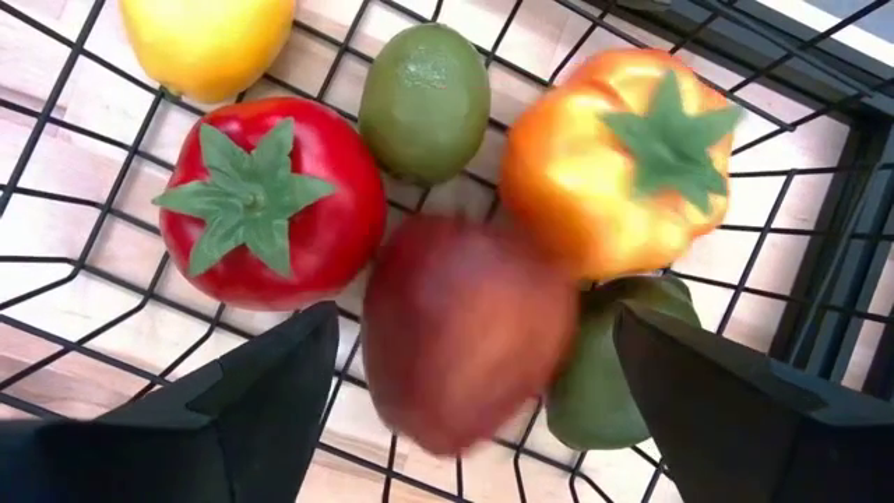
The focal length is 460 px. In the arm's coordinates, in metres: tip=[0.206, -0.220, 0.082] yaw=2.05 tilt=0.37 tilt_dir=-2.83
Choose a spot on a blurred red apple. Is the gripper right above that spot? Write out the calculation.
Blurred red apple: at (468, 329)
Going straight down, the gripper lands at: (476, 314)
Gap right in the image: about -0.002 m
Gap up in the image: about -0.004 m
Image right, in the arm's axes = (cos(yaw), sin(yaw)) = (cos(2.05), sin(2.05)) = (-0.461, 0.887)
Image up, in the arm's axes = (-sin(yaw), cos(yaw)) = (-0.887, -0.461)
Move = gap right * image right + gap up * image up = -0.002 * (-0.461, 0.887) + (-0.004) * (-0.887, -0.461) = (0.004, 0.000) m
Goal = tip + move = (0.206, -0.220) + (0.004, 0.000) = (0.210, -0.220) m
Distance to move = sqrt(0.004^2 + 0.000^2) = 0.004 m
Lined up (within 0.02 m)? 0.004 < 0.02, so yes
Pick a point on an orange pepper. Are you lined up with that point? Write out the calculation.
Orange pepper: at (623, 159)
Going straight down, the gripper lands at: (476, 314)
Gap right in the image: about 0.048 m
Gap up in the image: about 0.047 m
Image right, in the arm's axes = (cos(yaw), sin(yaw)) = (cos(2.05), sin(2.05)) = (-0.461, 0.887)
Image up, in the arm's axes = (-sin(yaw), cos(yaw)) = (-0.887, -0.461)
Move = gap right * image right + gap up * image up = 0.048 * (-0.461, 0.887) + 0.047 * (-0.887, -0.461) = (-0.064, 0.021) m
Goal = tip + move = (0.206, -0.220) + (-0.064, 0.021) = (0.142, -0.199) m
Distance to move = sqrt((-0.064)^2 + 0.021^2) = 0.067 m
Lined up (within 0.02 m)? 0.067 >= 0.02, so no
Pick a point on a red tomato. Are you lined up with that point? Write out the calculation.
Red tomato: at (266, 196)
Going straight down, the gripper lands at: (476, 314)
Gap right in the image: about -0.059 m
Gap up in the image: about 0.033 m
Image right, in the arm's axes = (cos(yaw), sin(yaw)) = (cos(2.05), sin(2.05)) = (-0.461, 0.887)
Image up, in the arm's axes = (-sin(yaw), cos(yaw)) = (-0.887, -0.461)
Move = gap right * image right + gap up * image up = -0.059 * (-0.461, 0.887) + 0.033 * (-0.887, -0.461) = (-0.002, -0.068) m
Goal = tip + move = (0.206, -0.220) + (-0.002, -0.068) = (0.204, -0.288) m
Distance to move = sqrt((-0.002)^2 + (-0.068)^2) = 0.068 m
Lined up (within 0.02 m)? 0.068 >= 0.02, so no
